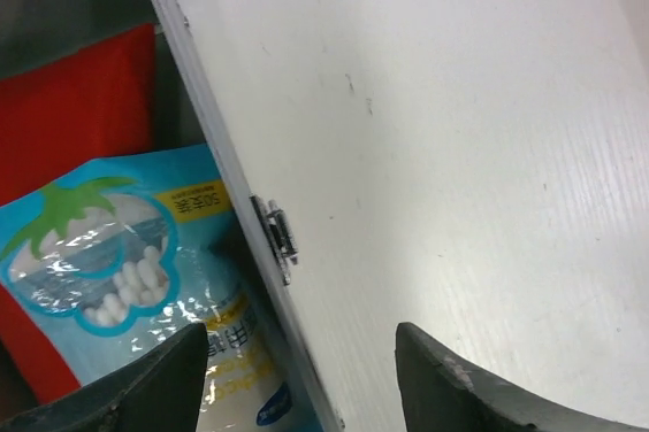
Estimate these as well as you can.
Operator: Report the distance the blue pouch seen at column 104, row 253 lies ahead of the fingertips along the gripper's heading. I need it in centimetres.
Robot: 3.0 cm
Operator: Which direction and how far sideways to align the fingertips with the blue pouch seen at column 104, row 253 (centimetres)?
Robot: 7.1 cm left
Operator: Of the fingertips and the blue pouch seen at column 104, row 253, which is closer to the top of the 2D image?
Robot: the blue pouch seen at column 104, row 253
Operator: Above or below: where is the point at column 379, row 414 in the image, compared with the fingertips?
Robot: below
